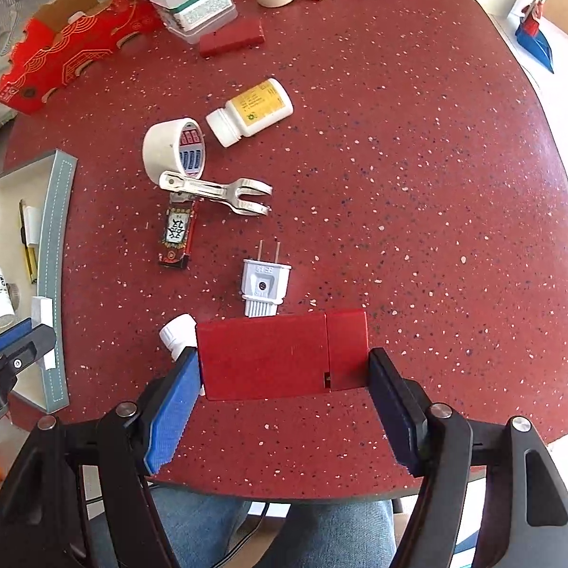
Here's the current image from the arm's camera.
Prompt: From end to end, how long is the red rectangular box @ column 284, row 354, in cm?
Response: It's about 7 centimeters long.

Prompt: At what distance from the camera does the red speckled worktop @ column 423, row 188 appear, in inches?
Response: That's 8 inches.

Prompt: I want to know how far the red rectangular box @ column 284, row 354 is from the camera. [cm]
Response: Maybe 11 centimeters.

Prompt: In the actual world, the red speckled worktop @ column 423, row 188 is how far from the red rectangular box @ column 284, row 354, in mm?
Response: About 175 millimeters, straight-line.

